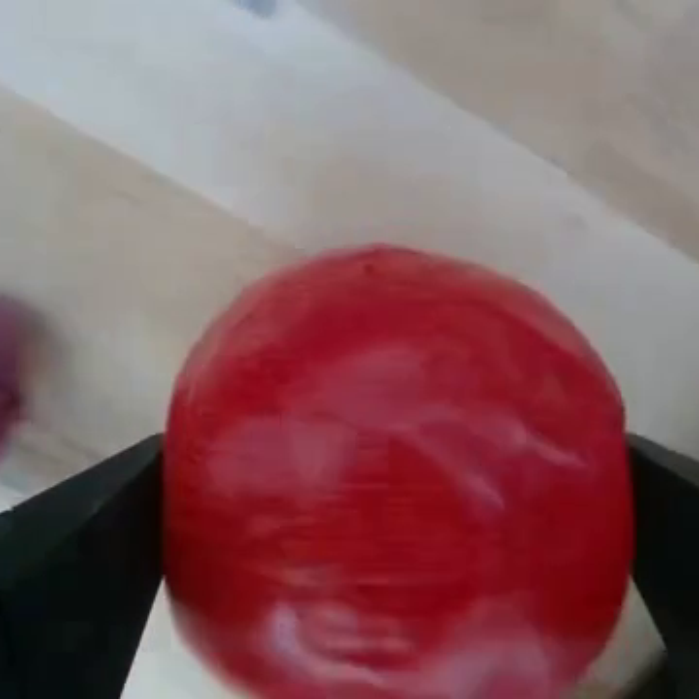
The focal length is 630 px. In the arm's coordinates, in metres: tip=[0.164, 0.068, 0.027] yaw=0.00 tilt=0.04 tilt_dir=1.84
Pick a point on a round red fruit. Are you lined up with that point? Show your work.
Round red fruit: pixel (397, 466)
Where the gripper would land: (391, 458)
Error right in the image ≈ -0.002 m
Error up in the image ≈ 0.014 m
Image right, in the arm's axes = (cos(yaw), sin(yaw)) = (cos(0.00), sin(0.00)) = (1.000, 0.000)
Image up, in the arm's axes = (-sin(yaw), cos(yaw)) = (0.000, 1.000)
Move = error right × image right + error up × image up = -0.002 × (1.000, 0.000) + 0.014 × (0.000, 1.000) = (-0.002, 0.014) m
Goal = tip + move = (0.164, 0.068) + (-0.002, 0.014) = (0.162, 0.082) m
Distance to move = √((-0.002)² + 0.014²) = 0.014 m
Lined up (within 0.02 m)? 0.014 < 0.02, so yes
